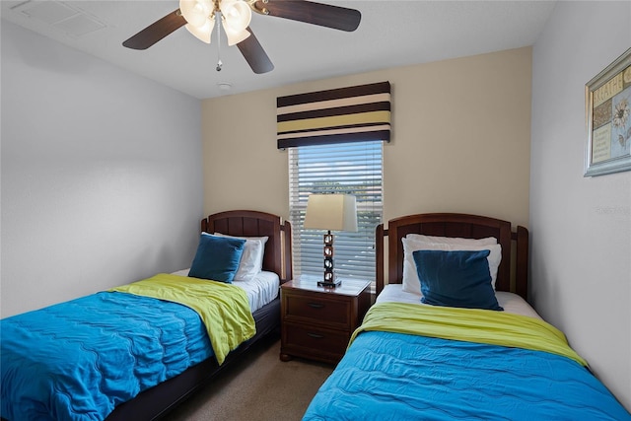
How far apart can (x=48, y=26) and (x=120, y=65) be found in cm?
64

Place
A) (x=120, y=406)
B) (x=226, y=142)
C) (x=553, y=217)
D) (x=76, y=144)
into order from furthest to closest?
1. (x=226, y=142)
2. (x=76, y=144)
3. (x=553, y=217)
4. (x=120, y=406)

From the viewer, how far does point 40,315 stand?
1.96 metres

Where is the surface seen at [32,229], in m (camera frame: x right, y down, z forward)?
(-1.93, 0.13, 2.21)

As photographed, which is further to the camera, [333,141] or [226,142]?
[226,142]

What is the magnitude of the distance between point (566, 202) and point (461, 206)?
0.89 metres

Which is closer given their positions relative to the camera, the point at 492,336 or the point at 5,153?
the point at 492,336

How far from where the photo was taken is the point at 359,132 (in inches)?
113

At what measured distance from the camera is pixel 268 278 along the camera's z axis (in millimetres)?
3027

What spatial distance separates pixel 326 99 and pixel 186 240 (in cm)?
208

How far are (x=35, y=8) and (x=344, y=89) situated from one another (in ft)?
7.09

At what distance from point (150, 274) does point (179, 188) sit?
902 mm

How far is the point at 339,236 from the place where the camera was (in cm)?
312

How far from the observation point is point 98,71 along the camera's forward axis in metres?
2.60

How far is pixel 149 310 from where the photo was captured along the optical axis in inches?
83.3

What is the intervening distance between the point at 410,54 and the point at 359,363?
2273mm

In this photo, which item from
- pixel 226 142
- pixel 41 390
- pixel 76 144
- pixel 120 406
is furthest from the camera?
pixel 226 142

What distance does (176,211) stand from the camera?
337 centimetres

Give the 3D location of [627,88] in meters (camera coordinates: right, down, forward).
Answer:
(1.15, -0.45, 1.19)

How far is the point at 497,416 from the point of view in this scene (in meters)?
1.07

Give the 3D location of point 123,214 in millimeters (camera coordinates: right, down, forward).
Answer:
(-1683, 35, 2848)

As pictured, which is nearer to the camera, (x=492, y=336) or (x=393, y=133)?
(x=492, y=336)

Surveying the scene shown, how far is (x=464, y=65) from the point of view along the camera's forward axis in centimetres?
259
